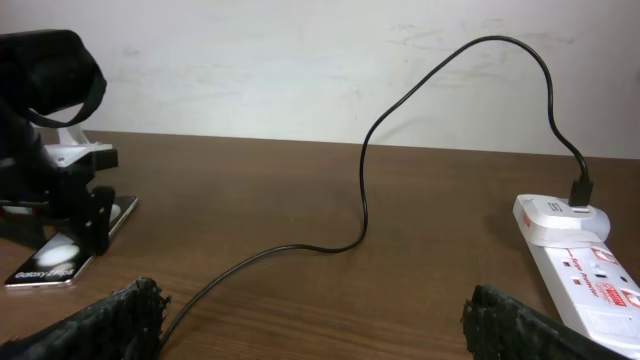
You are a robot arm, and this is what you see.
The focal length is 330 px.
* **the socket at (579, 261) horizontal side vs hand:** right
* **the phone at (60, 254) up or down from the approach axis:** down
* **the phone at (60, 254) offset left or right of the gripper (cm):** left by 29.7
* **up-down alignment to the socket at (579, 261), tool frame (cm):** down by 12.3
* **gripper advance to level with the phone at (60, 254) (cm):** 22.6
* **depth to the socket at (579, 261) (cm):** 29.9
